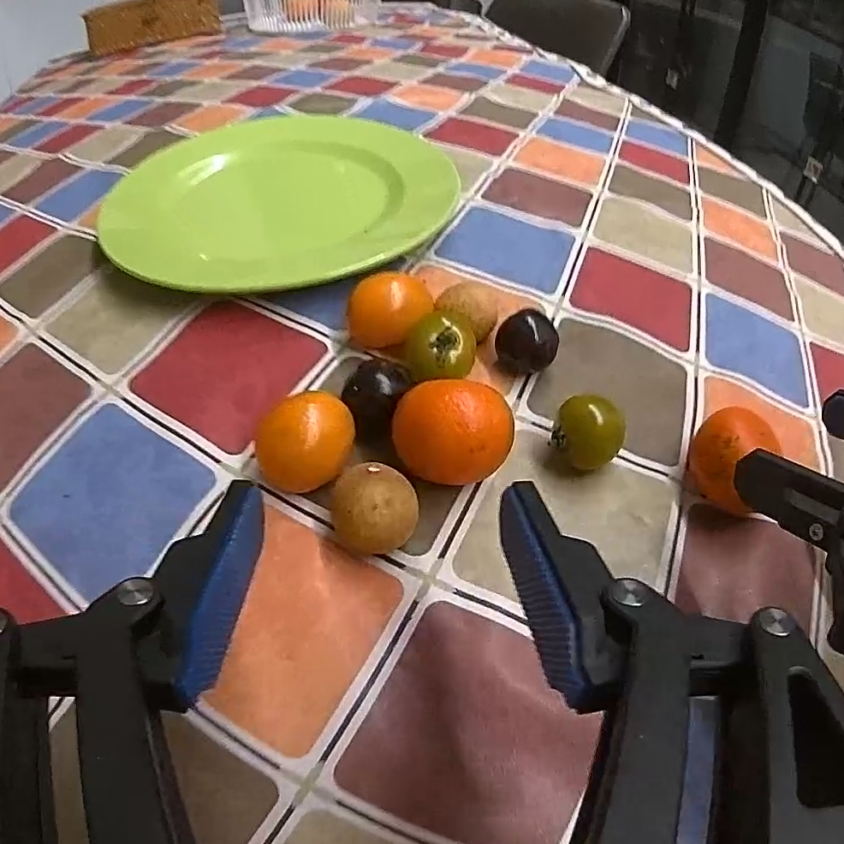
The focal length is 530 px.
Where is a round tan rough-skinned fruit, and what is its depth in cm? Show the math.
Pixel: (375, 508)
Edges: (367, 463), (382, 553)
Apparent size = √((382 − 367)² + (553 − 463)²) = 91 px
Actual size ≈ 2.8 cm
Depth = focal length × actual size / apparent size = 530 × 2.8 / 91 = 16.3 cm
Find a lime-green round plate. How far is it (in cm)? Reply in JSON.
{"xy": [280, 202], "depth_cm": 31.1}
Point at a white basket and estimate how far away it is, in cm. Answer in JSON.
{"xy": [327, 2], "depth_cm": 70.2}
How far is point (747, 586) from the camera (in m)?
0.145
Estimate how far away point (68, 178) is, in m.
0.370
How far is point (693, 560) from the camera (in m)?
0.155
